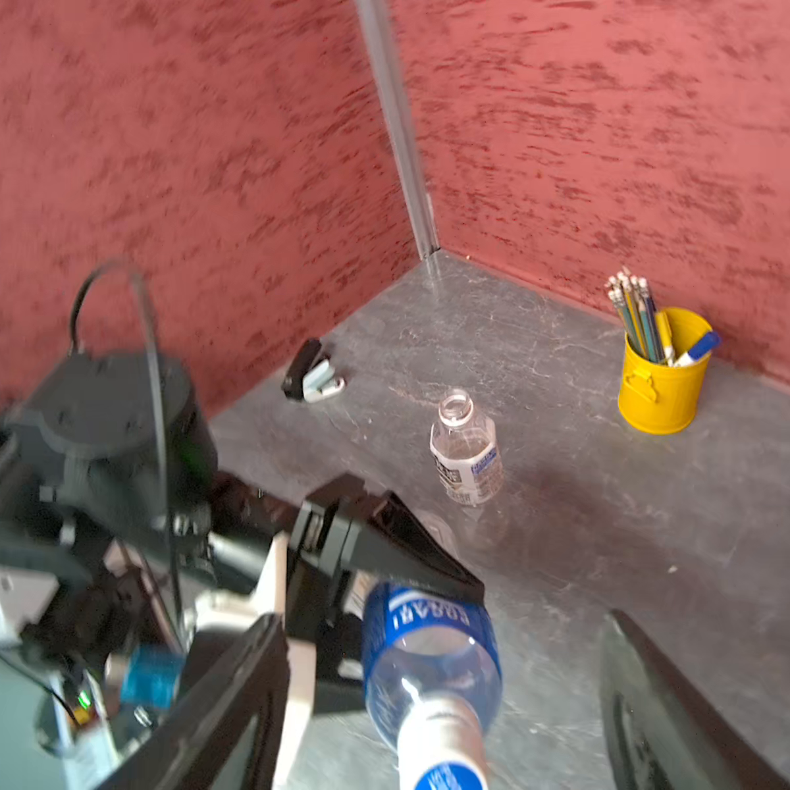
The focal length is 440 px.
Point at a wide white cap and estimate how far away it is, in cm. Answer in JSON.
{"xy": [441, 733], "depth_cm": 15.5}
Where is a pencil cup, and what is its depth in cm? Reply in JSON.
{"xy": [656, 388], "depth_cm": 50.5}
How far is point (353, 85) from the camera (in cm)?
74.9
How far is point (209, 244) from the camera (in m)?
0.69
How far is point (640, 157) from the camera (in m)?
0.55
